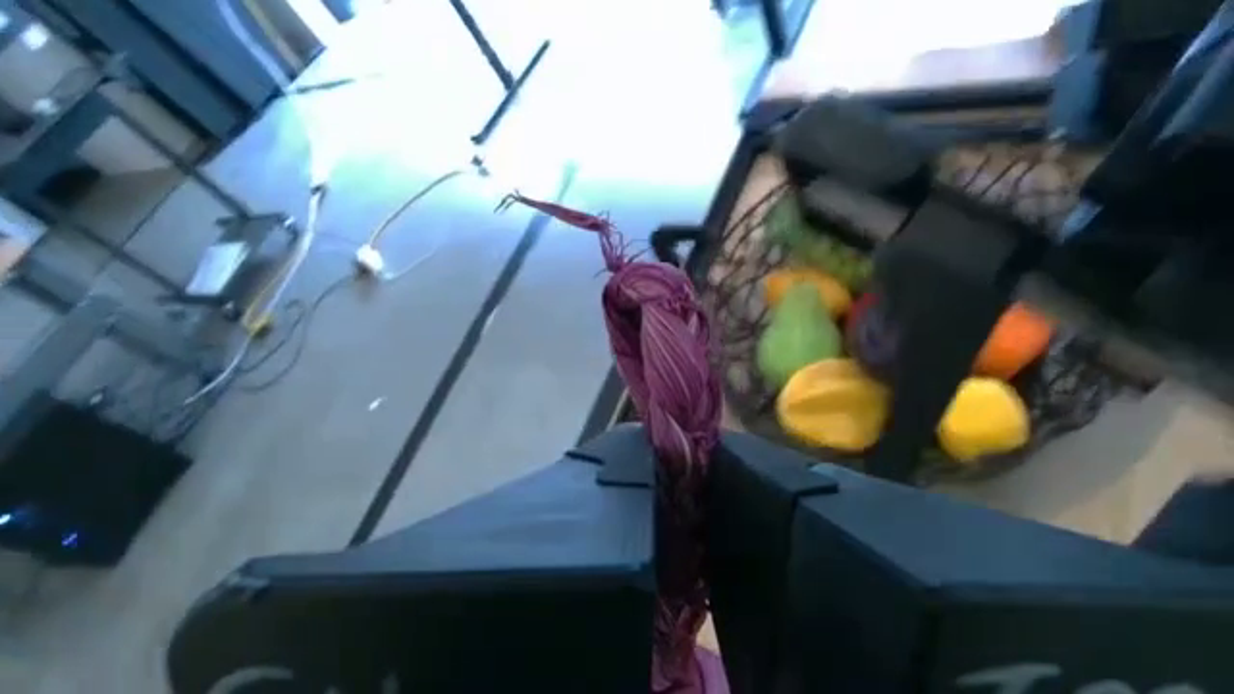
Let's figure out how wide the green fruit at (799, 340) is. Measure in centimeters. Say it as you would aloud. seven centimetres
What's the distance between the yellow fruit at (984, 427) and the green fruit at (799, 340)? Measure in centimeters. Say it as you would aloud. fifteen centimetres
